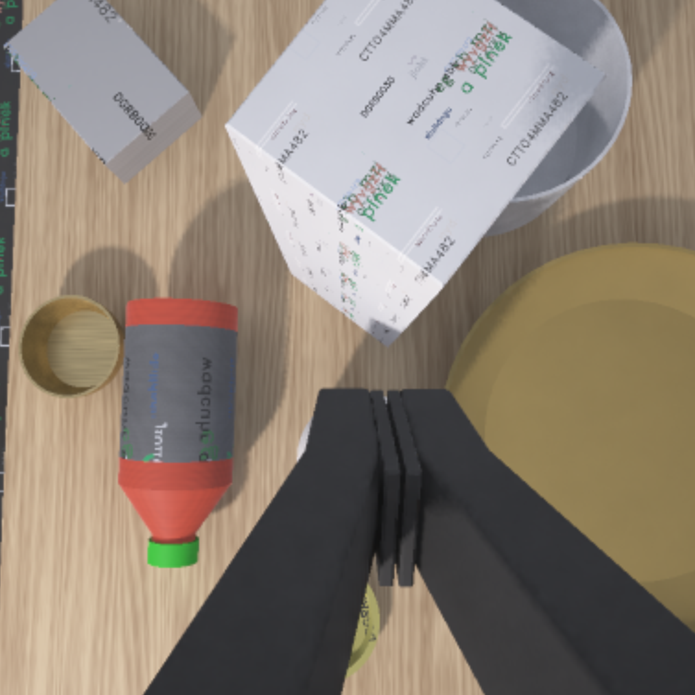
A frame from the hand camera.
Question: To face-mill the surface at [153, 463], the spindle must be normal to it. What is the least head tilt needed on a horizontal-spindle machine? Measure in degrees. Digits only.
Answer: 83

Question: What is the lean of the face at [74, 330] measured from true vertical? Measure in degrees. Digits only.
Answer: 90

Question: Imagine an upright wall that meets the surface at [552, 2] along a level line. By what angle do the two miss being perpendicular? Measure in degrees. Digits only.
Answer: 90

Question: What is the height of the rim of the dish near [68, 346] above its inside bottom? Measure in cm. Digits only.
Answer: 2

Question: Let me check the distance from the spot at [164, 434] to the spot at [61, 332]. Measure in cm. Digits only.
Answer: 13

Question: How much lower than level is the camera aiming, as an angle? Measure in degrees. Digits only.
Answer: 86

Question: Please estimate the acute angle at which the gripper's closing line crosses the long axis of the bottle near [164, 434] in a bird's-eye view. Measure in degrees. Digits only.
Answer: 89

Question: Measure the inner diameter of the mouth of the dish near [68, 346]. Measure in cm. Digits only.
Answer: 6

